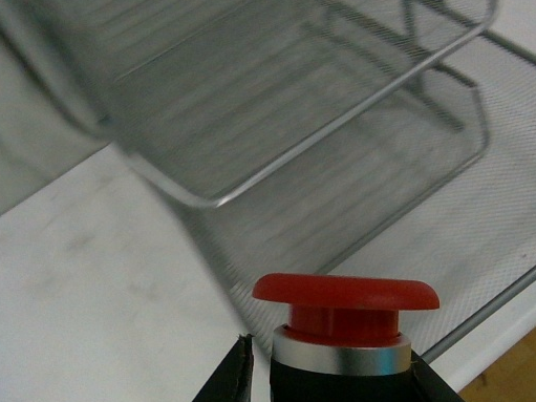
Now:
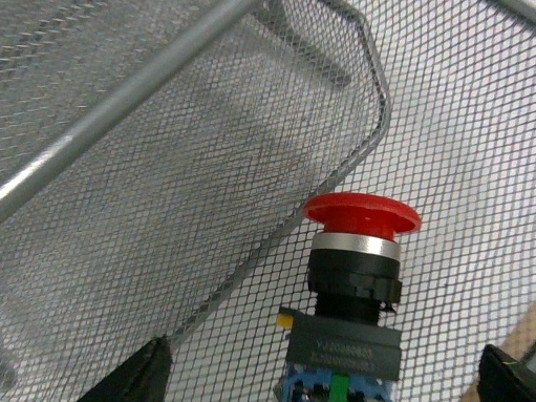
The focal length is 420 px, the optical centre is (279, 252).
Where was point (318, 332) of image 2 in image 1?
moved
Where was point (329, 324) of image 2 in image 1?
moved
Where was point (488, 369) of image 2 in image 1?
on the gripper
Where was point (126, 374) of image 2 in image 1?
on the gripper
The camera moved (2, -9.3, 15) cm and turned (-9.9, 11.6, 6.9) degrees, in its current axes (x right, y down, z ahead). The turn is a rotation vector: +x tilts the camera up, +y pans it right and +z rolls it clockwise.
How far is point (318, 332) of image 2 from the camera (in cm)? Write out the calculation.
Match in image 1: it moved, so can't triangulate
Estimated depth ~ 11.8 cm
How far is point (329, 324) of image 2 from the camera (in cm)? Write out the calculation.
Match in image 1: it moved, so can't triangulate
Estimated depth ~ 11.8 cm
